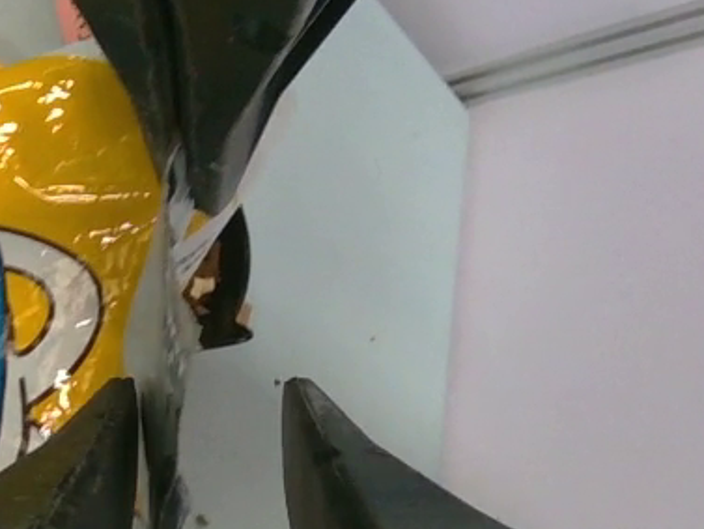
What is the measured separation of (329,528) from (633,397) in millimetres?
700

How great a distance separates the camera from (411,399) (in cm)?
76.7

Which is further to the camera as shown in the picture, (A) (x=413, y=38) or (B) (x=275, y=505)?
(A) (x=413, y=38)

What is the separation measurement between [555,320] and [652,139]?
0.653ft

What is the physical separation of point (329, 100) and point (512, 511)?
0.402m

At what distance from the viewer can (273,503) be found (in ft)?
1.892

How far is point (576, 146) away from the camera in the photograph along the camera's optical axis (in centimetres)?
87.8

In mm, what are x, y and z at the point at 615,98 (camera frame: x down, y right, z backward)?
(-167, 260, -878)

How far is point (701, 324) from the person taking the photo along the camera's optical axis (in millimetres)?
739

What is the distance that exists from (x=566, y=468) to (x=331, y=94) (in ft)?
1.276

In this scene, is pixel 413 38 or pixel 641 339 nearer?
pixel 641 339

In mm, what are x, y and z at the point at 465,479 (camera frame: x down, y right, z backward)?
(205, 105, -785)

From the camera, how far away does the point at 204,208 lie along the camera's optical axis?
166mm

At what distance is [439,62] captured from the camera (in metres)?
0.948

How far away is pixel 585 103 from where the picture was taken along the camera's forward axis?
35.24 inches

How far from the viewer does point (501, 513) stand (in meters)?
0.755

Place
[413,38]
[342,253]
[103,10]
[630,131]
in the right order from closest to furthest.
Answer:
1. [103,10]
2. [342,253]
3. [630,131]
4. [413,38]

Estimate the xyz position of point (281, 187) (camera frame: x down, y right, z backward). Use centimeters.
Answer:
(-6.0, -5.7, -63.3)

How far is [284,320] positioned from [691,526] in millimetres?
360

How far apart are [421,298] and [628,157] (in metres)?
0.243

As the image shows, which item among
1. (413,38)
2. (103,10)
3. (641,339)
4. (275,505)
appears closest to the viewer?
(103,10)

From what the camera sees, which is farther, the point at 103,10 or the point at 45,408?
the point at 45,408

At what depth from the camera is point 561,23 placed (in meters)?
0.879
